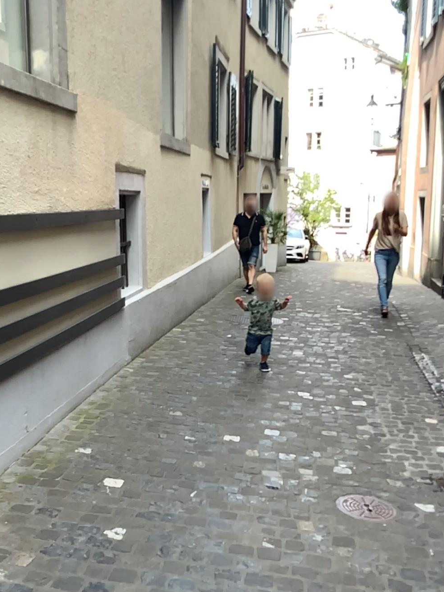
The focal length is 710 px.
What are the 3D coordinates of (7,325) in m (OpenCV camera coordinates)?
(-1.08, 0.15, 3.59)

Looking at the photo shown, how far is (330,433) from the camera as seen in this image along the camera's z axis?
449 centimetres

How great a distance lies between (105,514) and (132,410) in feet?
5.33

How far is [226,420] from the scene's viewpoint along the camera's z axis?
15.3ft

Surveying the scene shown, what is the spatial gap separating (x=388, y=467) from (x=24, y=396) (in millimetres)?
2023

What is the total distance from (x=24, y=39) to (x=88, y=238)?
1.32 m

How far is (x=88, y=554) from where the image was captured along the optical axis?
273cm

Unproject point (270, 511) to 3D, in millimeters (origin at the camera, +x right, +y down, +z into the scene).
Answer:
(223, 995, 3290)

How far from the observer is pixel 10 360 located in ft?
11.8

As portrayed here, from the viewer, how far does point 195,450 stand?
13.3ft

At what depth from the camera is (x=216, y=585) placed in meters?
2.60

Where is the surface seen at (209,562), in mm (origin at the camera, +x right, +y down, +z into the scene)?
(-48, 1036, 2770)

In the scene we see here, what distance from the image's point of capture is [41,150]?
4.08 m

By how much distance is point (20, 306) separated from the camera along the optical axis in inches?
148

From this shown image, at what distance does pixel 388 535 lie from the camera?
3139mm
